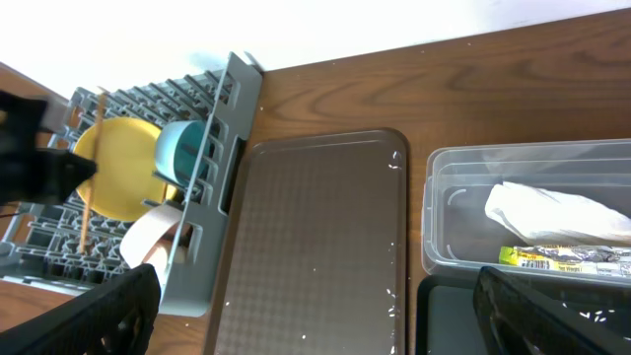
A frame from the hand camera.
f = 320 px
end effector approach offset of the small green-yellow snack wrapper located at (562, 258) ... 200mm
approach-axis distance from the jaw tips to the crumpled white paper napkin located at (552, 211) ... 245mm
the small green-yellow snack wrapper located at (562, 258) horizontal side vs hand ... right
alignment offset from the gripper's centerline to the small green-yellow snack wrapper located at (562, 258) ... right by 264mm and down by 149mm
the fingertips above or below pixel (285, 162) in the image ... below
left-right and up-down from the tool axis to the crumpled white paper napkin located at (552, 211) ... right by 274mm and down by 117mm
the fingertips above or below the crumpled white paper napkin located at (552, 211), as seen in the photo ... below
